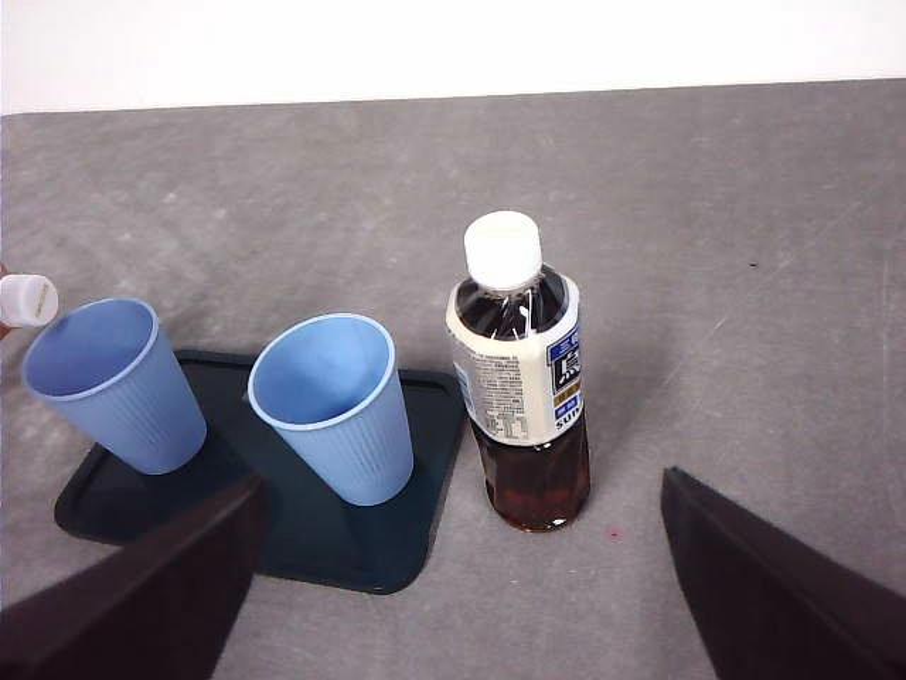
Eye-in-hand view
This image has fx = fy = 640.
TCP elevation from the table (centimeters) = 25.8
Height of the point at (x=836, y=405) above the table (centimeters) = 0.0
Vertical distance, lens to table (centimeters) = 36.9
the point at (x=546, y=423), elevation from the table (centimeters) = 11.2
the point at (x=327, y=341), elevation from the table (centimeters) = 8.9
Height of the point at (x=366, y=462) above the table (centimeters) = 5.8
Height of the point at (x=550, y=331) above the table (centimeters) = 16.8
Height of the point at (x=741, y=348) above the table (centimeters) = 0.0
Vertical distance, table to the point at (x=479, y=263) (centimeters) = 19.7
